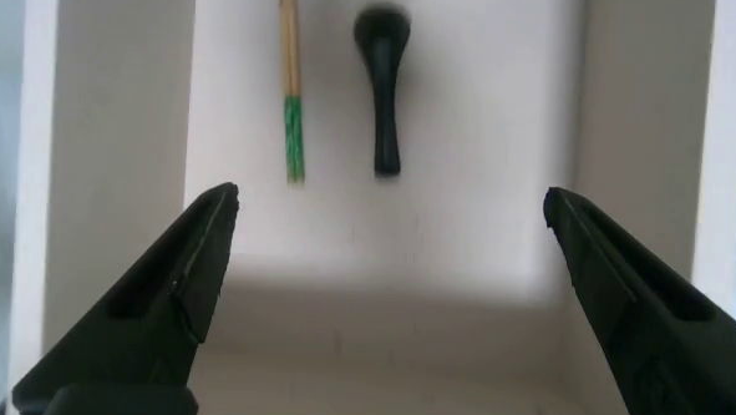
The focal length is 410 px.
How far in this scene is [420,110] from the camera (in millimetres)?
341

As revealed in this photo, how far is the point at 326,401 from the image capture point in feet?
0.923

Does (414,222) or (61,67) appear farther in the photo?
(414,222)

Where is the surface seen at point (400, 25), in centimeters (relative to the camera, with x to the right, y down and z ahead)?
(2.6, -14.6, 32.6)

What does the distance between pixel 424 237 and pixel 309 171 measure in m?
0.111

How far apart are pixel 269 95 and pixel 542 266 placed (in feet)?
0.875

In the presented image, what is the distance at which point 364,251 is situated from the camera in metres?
0.341

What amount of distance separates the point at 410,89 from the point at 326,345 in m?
0.227

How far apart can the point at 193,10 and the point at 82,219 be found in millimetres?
203

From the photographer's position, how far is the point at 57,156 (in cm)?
21.6

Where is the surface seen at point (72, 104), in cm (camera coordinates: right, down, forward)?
(-16.4, -5.8, 22.3)

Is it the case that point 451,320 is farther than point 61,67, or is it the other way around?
point 451,320

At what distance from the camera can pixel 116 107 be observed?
257 millimetres

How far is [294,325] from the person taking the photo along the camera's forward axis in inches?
13.56

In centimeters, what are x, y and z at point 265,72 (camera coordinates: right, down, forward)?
(-8.7, -11.5, 34.4)

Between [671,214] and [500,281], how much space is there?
0.464ft

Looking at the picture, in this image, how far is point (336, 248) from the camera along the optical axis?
1.125ft

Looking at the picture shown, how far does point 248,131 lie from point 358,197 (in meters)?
0.109

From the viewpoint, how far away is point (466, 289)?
0.335m

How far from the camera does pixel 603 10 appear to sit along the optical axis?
0.298 metres
